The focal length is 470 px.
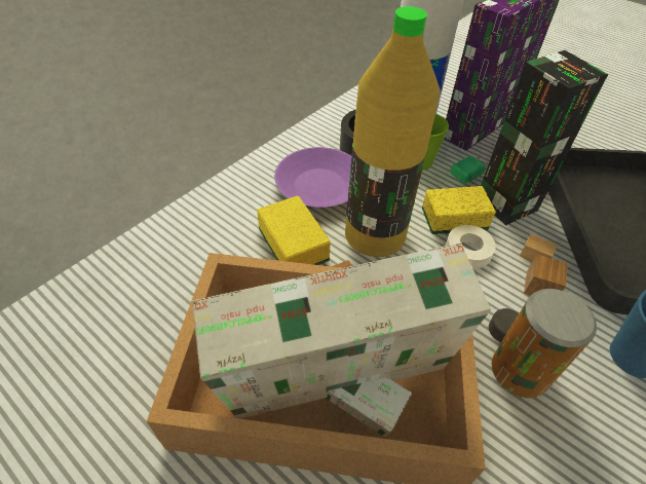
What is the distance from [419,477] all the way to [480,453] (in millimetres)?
66

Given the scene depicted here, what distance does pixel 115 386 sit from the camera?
1.714 feet

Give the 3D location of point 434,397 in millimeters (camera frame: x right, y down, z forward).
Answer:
(123, 171, 521)

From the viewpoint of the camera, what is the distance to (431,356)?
16.91 inches

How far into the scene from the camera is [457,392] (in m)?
0.47

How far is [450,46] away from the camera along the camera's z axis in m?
0.71

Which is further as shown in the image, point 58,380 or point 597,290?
point 597,290

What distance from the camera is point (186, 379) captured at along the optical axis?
480 mm

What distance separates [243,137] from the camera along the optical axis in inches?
84.69

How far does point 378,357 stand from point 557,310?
19.6cm

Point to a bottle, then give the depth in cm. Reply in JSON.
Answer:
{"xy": [390, 138], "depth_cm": 50.8}

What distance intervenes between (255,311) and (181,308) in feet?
0.91

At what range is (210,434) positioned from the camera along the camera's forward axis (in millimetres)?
428

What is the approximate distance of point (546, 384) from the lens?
49.9cm

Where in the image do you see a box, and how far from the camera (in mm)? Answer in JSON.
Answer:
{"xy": [539, 132], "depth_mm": 589}

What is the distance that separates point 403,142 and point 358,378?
0.822ft

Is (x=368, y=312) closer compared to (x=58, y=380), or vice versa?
(x=368, y=312)

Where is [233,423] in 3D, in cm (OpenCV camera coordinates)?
(-8.0, 16.3, 42.5)

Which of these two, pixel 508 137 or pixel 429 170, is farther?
pixel 429 170

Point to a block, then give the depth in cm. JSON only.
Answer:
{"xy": [537, 248], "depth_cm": 64.2}
